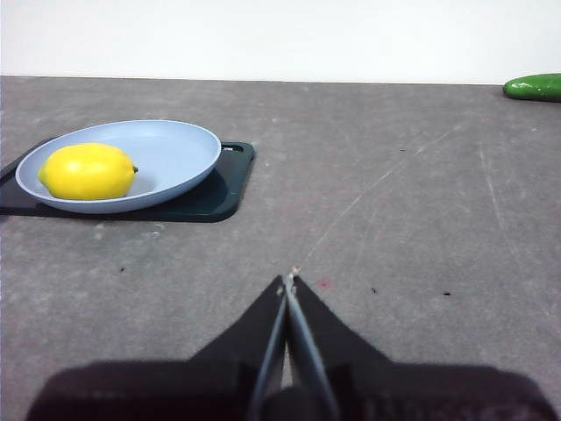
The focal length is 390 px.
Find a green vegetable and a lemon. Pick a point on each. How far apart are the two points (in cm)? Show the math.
Green vegetable: at (536, 87), depth: about 61.7 cm
Lemon: at (84, 171), depth: about 33.7 cm
Offset across the image: about 58.2 cm
Depth offset = 61.7 - 33.7 = 28.0 cm
Straight-line distance = sqrt(offset across the image^2 + depth offset^2) = sqrt(58.2^2 + 28.0^2) = 64.6 cm
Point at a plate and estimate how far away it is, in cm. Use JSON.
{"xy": [173, 153], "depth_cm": 45.8}
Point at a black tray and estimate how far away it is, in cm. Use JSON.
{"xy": [213, 201], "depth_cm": 38.3}
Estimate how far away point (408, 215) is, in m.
0.372
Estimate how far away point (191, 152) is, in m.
0.453
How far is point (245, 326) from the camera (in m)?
0.093
